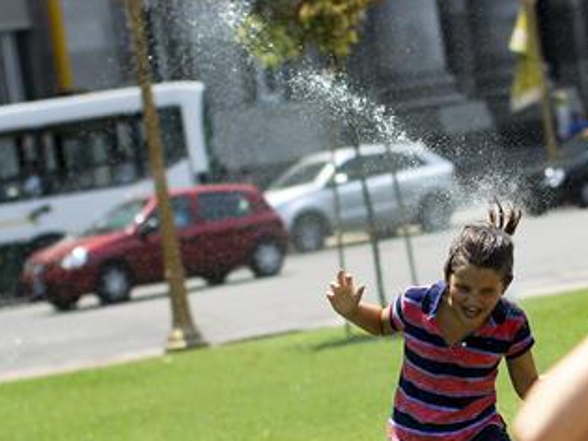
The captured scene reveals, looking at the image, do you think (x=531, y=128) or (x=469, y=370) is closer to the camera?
(x=469, y=370)

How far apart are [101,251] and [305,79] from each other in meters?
4.12

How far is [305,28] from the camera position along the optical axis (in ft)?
76.7

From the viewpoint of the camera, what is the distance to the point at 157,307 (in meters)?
32.1

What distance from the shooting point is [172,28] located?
1801 inches

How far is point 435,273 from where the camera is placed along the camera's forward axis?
91.0 feet

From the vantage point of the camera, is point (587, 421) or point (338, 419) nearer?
point (587, 421)

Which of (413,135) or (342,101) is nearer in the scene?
(342,101)

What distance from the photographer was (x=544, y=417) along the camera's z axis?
353 centimetres

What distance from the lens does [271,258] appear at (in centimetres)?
3510

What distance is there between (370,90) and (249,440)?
34.1 meters

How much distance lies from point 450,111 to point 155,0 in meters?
6.93

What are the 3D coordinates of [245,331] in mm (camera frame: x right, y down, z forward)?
(-553, 1266, 25760)

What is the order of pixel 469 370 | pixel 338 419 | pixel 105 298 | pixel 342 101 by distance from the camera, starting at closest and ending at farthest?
pixel 469 370
pixel 338 419
pixel 342 101
pixel 105 298

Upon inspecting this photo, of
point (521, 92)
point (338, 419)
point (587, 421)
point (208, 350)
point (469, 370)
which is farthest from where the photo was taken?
point (521, 92)

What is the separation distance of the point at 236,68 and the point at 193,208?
9.62 metres

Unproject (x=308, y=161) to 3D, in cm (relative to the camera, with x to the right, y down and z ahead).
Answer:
(26, -103, 3951)

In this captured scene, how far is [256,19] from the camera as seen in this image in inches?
951

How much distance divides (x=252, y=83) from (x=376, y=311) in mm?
38230

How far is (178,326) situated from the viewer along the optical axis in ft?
81.0

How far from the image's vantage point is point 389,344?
21.1 m

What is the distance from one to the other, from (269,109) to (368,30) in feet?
17.1

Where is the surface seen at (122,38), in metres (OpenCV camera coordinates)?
(-3.45, -3.66, 45.98)
